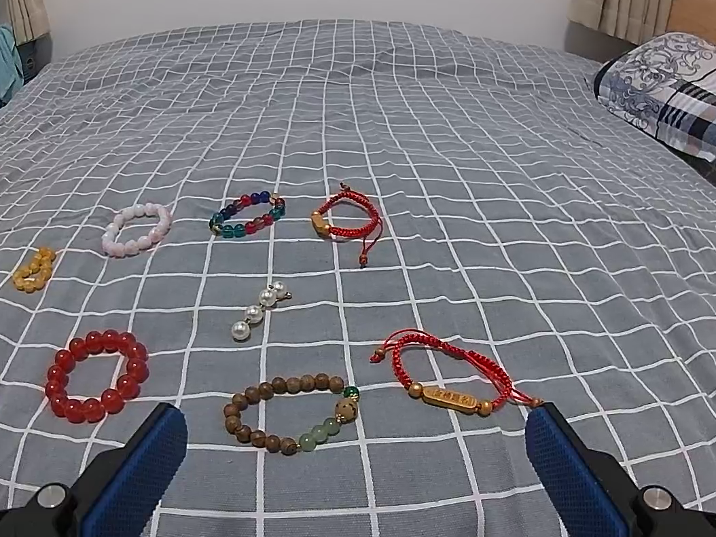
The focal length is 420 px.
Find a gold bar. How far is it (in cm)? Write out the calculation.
Location: (464, 403)
Edges: (422, 393), (477, 406)
Size in the image = √((477 − 422)² + (406 − 393)²) = 57 px
Real size ≈ 3.0 cm
Distance from the camera = focal length × real size / size in the image = 420 × 3.0 / 57 = 22.1 cm
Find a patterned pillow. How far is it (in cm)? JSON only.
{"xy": [680, 87], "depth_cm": 61.0}
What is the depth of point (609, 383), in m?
0.234
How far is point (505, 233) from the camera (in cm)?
36.0
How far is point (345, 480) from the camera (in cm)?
17.9
